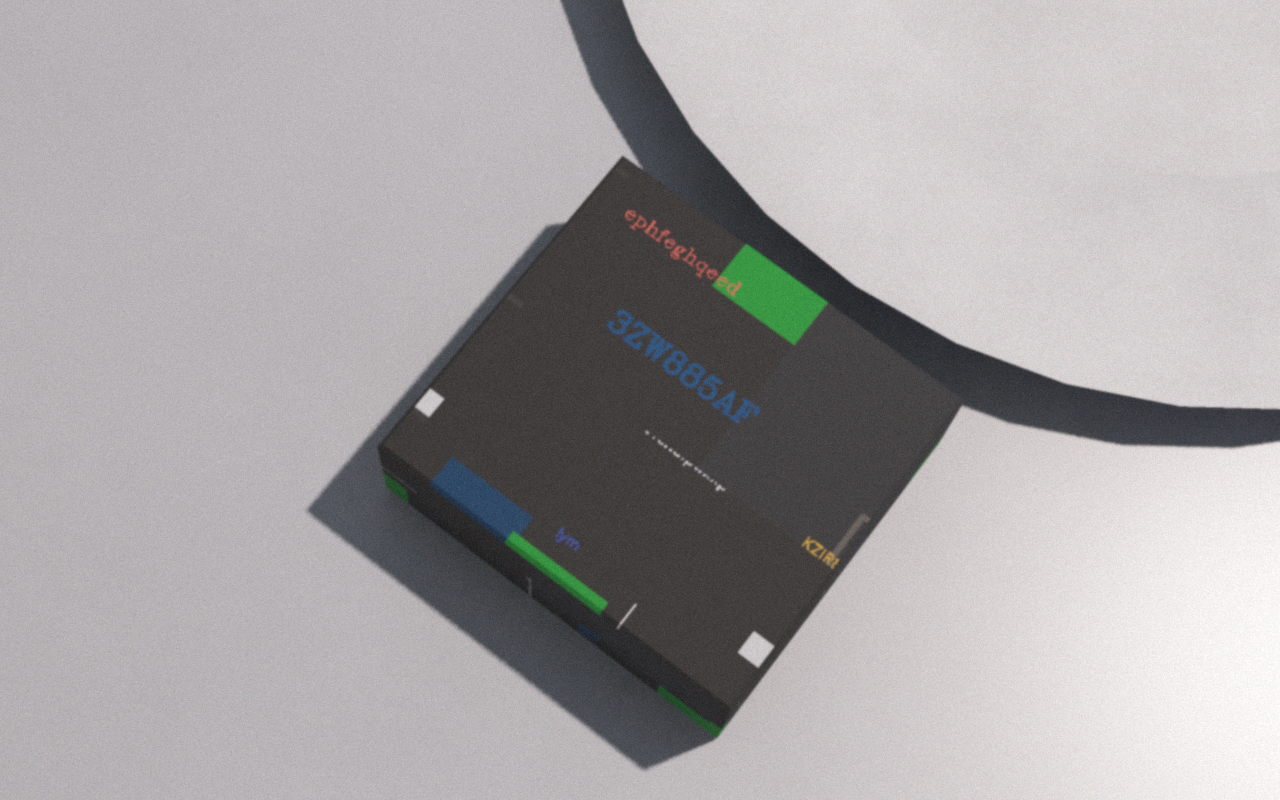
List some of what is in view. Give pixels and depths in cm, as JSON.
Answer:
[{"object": "box", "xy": [667, 443], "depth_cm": 39.2}]

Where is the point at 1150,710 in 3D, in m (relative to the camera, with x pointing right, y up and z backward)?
(0.094, -0.057, -0.410)

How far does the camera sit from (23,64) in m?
0.439

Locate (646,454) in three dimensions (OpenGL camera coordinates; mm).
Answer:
(1, -10, -392)

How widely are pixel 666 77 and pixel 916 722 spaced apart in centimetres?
13.0

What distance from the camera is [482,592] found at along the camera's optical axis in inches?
16.17

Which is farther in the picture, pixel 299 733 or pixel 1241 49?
pixel 1241 49

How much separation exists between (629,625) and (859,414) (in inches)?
2.21

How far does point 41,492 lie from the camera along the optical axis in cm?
41.3

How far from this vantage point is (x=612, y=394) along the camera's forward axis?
15.54 inches

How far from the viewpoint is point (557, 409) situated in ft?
1.291

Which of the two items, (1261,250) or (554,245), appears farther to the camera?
(1261,250)

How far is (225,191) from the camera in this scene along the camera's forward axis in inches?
17.04

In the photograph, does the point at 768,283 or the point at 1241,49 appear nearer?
the point at 768,283

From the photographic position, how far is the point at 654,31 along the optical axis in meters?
0.429

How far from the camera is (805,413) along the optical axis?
395mm

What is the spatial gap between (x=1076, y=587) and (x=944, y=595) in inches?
0.98

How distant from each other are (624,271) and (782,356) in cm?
3.2
